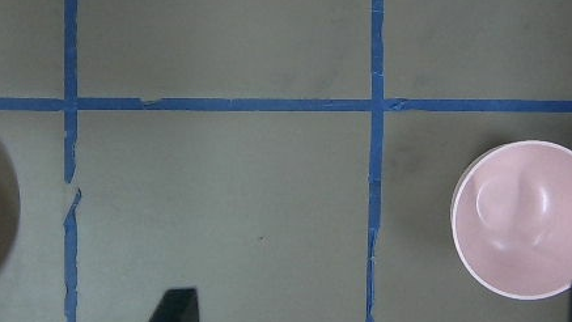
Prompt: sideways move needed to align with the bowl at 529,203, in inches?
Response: 5.7 in right.

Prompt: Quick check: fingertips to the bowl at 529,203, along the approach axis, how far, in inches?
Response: Approx. 13.2 in.

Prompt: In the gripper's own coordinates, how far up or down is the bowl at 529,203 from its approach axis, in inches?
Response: 3.1 in down.

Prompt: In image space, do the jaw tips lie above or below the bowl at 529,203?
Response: Below.

